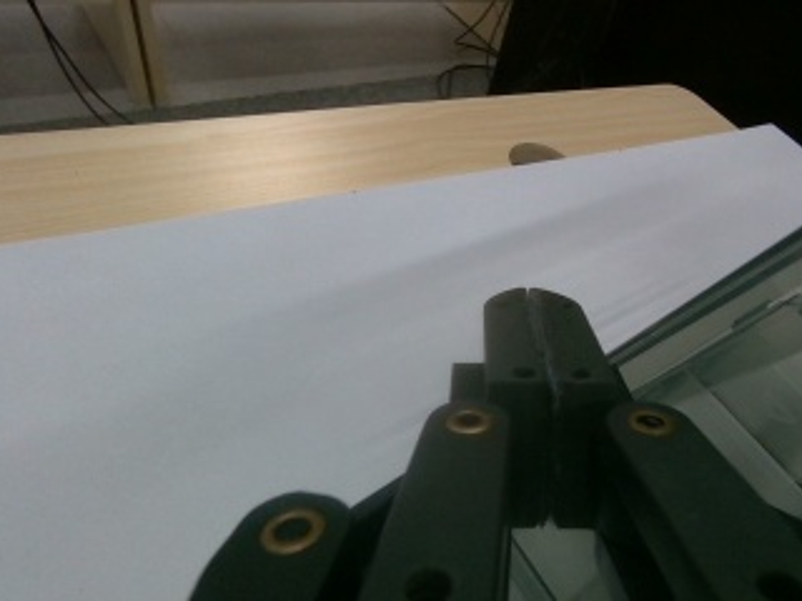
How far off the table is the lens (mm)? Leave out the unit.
188
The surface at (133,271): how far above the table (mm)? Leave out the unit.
17
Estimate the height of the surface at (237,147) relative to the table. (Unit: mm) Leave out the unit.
0
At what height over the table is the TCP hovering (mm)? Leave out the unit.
105
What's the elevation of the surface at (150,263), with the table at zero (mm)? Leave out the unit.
16
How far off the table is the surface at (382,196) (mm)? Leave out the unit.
17
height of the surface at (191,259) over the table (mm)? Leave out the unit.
16
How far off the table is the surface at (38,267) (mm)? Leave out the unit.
18
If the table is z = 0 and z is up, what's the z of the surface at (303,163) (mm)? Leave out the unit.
0
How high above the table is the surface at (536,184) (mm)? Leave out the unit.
15
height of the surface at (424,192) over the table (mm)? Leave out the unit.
17
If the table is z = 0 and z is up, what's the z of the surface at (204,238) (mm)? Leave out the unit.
17
